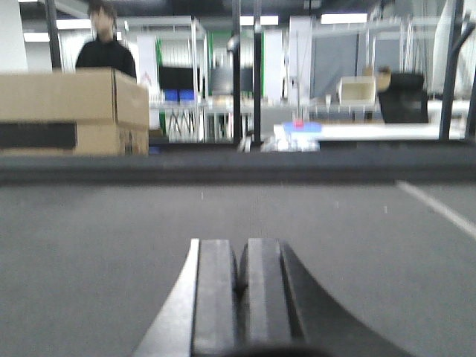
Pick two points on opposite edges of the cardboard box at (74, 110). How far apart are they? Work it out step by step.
Physical size: about 20.4 cm
Opposite edges: (74, 74), (74, 153)
Size in pixels = 153 - 74 = 79 px
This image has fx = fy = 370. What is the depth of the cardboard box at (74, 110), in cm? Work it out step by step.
Distance from the camera = focal length * physical size / size in pixels = 370 * 20.4 / 79 = 95.5 cm
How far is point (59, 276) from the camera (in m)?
0.492
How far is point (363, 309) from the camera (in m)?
0.409
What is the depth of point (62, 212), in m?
0.750
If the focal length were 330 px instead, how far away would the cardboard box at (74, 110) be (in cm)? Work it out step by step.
Distance from the camera = focal length * physical size / size in pixels = 330 * 20.4 / 79 = 85.2 cm
